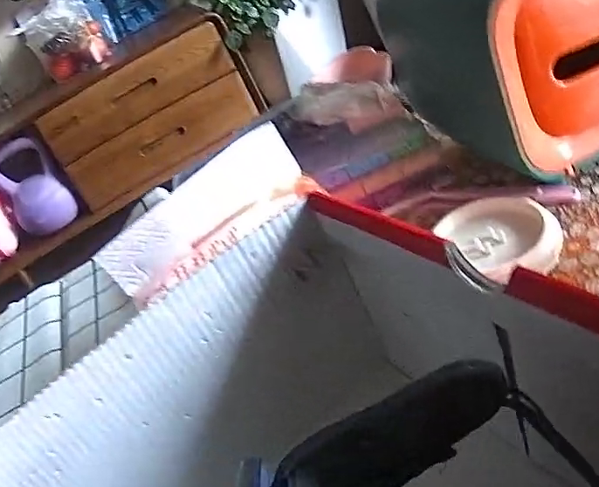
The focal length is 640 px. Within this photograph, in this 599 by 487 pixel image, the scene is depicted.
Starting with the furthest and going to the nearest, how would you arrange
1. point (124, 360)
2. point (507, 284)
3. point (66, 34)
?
point (66, 34) > point (124, 360) > point (507, 284)

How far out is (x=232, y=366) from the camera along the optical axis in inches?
11.07

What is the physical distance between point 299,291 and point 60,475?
0.132 metres

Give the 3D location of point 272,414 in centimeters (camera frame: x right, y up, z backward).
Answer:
(-1.2, -8.0, -29.7)

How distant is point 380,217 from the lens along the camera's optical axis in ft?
0.784

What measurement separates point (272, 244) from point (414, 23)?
0.201 meters

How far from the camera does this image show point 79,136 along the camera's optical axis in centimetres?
154.1

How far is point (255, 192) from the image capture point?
0.358 metres

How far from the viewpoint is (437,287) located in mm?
229

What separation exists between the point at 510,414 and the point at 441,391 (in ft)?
0.430

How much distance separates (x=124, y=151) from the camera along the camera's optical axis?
5.225 ft

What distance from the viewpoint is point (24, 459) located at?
0.239 meters

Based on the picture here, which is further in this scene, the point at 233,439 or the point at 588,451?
the point at 233,439

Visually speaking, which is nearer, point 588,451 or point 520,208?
point 588,451

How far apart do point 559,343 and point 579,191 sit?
0.233 metres

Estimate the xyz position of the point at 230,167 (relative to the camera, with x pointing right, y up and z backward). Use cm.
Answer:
(-3.8, 4.2, -35.4)

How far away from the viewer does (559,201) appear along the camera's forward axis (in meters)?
0.384

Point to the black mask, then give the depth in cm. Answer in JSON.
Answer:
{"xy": [394, 427], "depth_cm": 12.5}
